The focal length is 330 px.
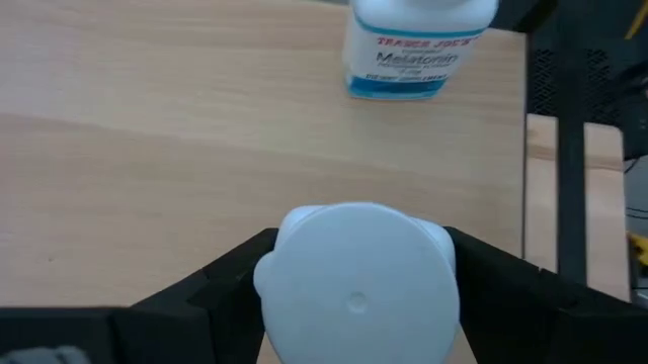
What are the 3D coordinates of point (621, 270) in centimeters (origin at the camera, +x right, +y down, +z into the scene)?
(26.7, 7.8, 29.4)

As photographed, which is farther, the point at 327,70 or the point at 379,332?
the point at 327,70

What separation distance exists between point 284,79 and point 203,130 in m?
0.05

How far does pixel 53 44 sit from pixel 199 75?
77mm

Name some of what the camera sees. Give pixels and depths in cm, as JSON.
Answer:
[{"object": "shelf", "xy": [152, 120], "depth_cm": 16.0}, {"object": "white-capped bottle", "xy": [353, 293], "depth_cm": 6.9}, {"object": "blue-labelled bottle", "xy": [415, 46], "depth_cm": 12.0}]

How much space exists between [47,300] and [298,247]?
141mm

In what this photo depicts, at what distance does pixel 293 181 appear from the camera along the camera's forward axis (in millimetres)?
156

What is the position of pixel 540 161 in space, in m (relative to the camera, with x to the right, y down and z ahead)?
(0.197, -0.021, 0.299)

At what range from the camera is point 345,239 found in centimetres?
7.0

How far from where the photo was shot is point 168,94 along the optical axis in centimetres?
16.3

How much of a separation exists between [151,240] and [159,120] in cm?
5.8

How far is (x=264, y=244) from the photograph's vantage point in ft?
0.30

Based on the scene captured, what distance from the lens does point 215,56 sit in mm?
168

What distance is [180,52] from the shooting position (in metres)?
0.17

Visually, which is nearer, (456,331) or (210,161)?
(456,331)

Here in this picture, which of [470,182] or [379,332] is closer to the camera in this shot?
[379,332]

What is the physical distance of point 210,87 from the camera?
0.17 m

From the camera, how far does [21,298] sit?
5.58 inches
